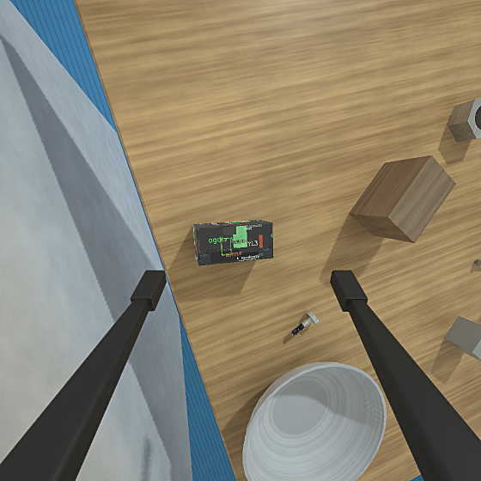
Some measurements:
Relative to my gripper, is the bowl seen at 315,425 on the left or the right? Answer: right
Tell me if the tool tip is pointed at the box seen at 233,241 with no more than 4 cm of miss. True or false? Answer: true
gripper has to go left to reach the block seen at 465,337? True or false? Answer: false
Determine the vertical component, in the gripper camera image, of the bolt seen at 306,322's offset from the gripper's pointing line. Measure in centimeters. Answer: down 12.0 cm
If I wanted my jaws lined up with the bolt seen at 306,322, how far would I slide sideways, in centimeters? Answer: right 6.1 cm
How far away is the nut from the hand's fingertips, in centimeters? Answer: 29.6 cm
